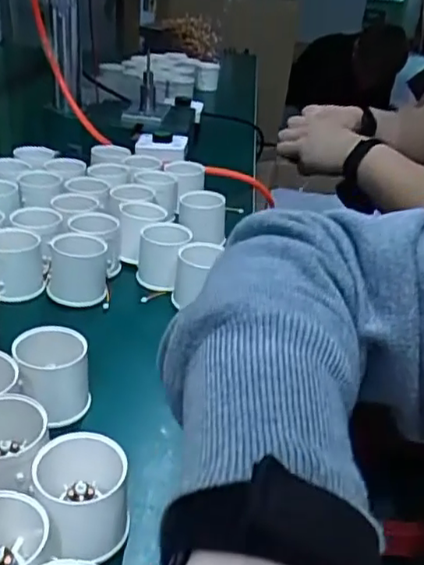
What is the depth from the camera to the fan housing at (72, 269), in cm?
60.0
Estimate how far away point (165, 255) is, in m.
0.61
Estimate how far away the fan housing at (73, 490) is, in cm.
35.0
